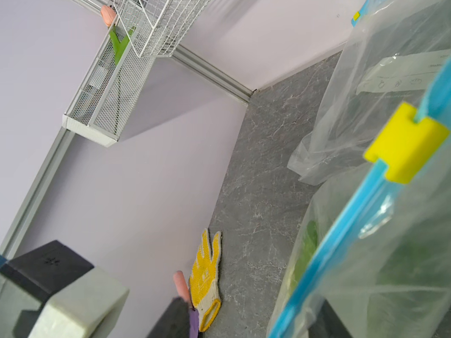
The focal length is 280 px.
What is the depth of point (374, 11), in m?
0.479
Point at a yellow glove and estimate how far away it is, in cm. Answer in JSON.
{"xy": [206, 299], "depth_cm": 57.9}
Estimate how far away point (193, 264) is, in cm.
75.1
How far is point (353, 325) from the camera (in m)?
0.112
